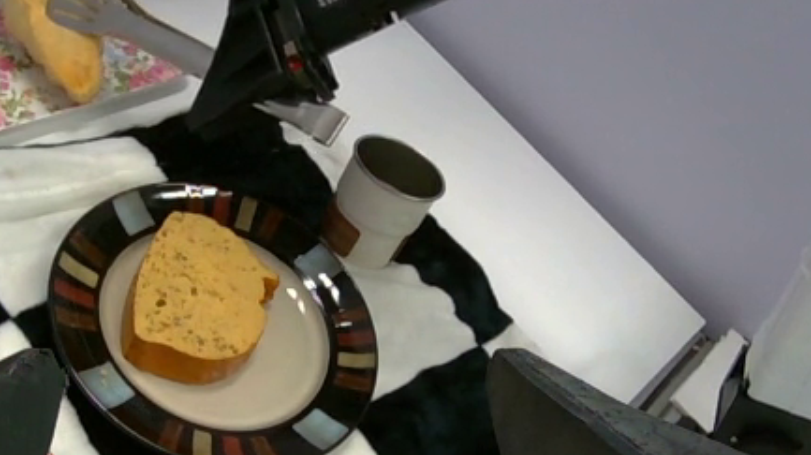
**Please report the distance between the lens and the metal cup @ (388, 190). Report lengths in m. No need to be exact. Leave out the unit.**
0.53

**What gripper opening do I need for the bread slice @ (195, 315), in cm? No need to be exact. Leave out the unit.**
9

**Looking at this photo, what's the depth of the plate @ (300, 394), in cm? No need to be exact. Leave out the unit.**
48

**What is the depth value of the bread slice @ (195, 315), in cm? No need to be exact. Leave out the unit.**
45

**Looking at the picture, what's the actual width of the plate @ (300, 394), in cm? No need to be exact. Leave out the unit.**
22

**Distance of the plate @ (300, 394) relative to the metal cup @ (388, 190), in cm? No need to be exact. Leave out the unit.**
16

